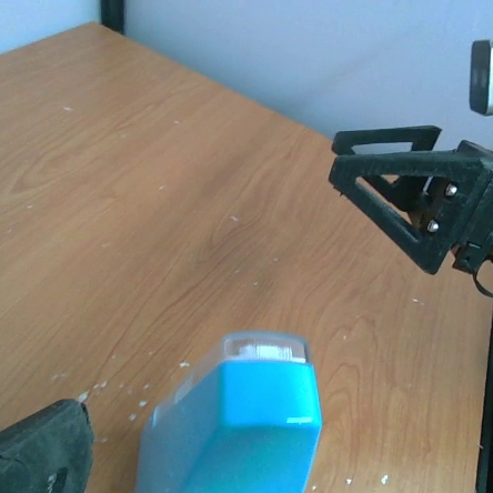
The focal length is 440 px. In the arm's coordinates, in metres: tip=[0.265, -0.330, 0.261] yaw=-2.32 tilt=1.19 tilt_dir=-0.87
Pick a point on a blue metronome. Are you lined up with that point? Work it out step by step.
Blue metronome: pixel (241, 444)
Where the gripper would land if lowered vertically: below the picture
Offset right in the picture ≈ 0.000 m
Offset up in the picture ≈ 0.019 m
Picture right, in the arm's axes = (cos(yaw), sin(yaw)) = (cos(-2.32), sin(-2.32)) = (-0.681, -0.732)
Picture up, in the arm's axes = (-sin(yaw), cos(yaw)) = (0.732, -0.681)
Move = offset right * picture right + offset up * picture up = 0.000 * (-0.681, -0.732) + 0.019 * (0.732, -0.681) = (0.014, -0.013) m
New position = tip + move = (0.265, -0.330) + (0.014, -0.013) = (0.279, -0.343) m
Length of the move = sqrt(0.014^2 + (-0.013)^2) = 0.019 m
Lined up (within 0.02 m)? 0.019 < 0.02, so yes
